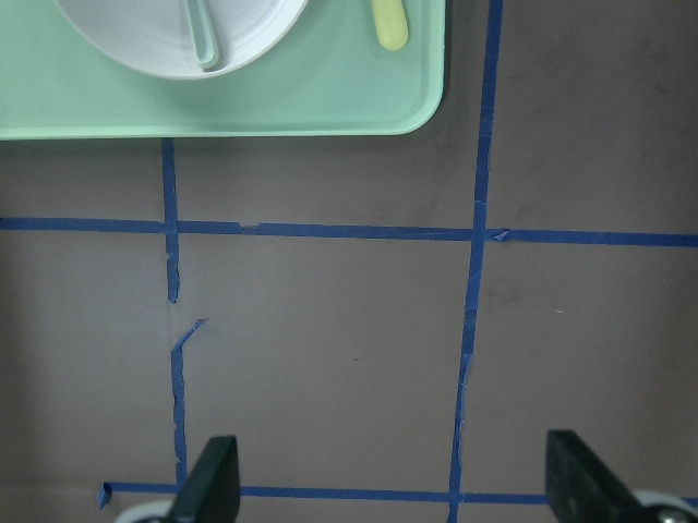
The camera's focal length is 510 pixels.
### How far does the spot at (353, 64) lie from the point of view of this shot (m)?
0.370 m

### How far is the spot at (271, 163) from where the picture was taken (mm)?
388 mm

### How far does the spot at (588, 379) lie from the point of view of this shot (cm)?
42.9 cm

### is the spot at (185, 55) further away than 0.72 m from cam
no

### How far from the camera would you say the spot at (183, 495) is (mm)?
114 mm

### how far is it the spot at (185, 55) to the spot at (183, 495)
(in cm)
33.7 cm

